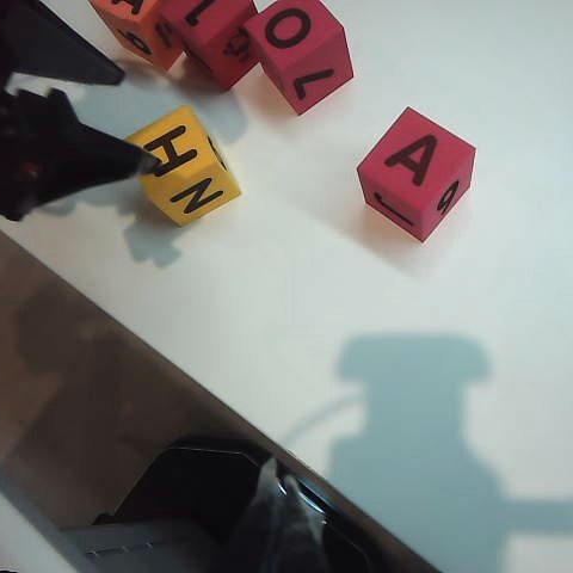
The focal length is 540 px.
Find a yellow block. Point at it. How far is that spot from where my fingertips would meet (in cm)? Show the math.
Where the fingertips would meet: pixel (280, 496), depth ≈ 9.6 cm
Yellow block: pixel (190, 184), depth ≈ 35.2 cm
Forward = object depth − fingertip depth = 35.2 − 9.6 = 25.6 cm
Right of the fingertips ≈ -8.3 cm
Down from the fingertips ≈ -10.2 cm
Distance = √(forward² + right² + down²) = √(25.6² + (-8.3)² + (-10.2)²) = 28.8 cm
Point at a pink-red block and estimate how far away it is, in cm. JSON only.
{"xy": [209, 24], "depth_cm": 37.3}
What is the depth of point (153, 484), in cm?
100.6
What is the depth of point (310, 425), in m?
0.34
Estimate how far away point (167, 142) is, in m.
0.35
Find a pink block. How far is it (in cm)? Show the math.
Location: (416, 173)
Edges: (383, 214), (448, 133)
Apparent size = √((448 − 383)² + (214 − 133)²) = 104 px
Physical size ≈ 6.5 cm
Depth = focal length × physical size ÷ apparent size = 540 × 6.5 ÷ 104 = 33.8 cm
